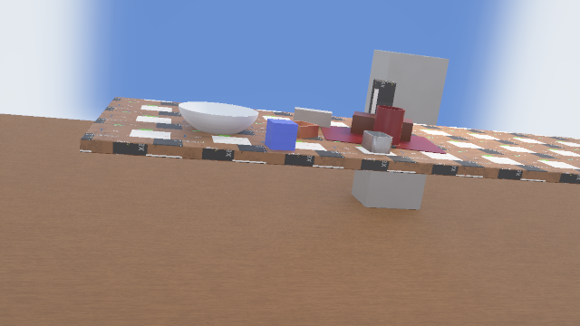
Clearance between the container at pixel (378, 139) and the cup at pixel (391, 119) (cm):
4
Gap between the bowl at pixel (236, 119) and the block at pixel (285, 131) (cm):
6
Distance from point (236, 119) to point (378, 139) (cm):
34
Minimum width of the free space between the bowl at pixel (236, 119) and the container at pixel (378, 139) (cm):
26
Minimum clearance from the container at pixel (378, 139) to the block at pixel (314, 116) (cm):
21
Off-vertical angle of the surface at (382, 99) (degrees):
0
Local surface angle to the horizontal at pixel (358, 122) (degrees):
90
